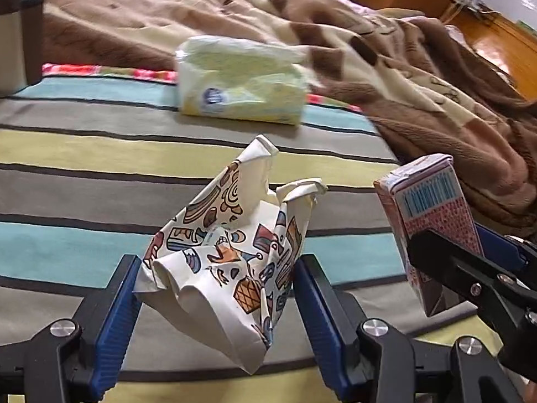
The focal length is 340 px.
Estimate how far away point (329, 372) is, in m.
0.073
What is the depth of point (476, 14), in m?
1.327
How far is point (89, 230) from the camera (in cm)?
21.9
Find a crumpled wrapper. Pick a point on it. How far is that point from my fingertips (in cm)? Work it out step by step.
Where the fingertips would meet: at (221, 262), depth ~ 13.1 cm
Crumpled wrapper: at (230, 262), depth ~ 10.0 cm
Forward = object depth - fingertip depth = 10.0 - 13.1 = -3.1 cm
Right of the fingertips ~ 0.3 cm
Down from the fingertips ~ -0.8 cm
Distance = sqrt(forward**2 + right**2 + down**2) = sqrt((-3.1)**2 + 0.3**2 + (-0.8)**2) = 3.2 cm
